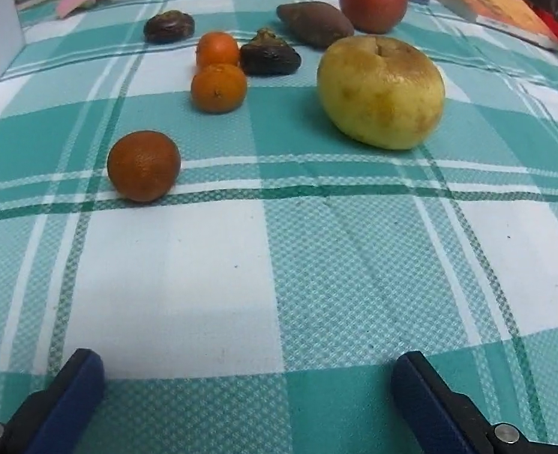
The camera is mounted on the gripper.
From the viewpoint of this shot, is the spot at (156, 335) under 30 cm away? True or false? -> True.
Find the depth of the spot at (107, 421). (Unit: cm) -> 9.4
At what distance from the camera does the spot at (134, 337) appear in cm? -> 11.4
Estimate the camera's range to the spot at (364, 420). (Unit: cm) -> 10.1
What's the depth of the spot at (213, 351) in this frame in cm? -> 11.3
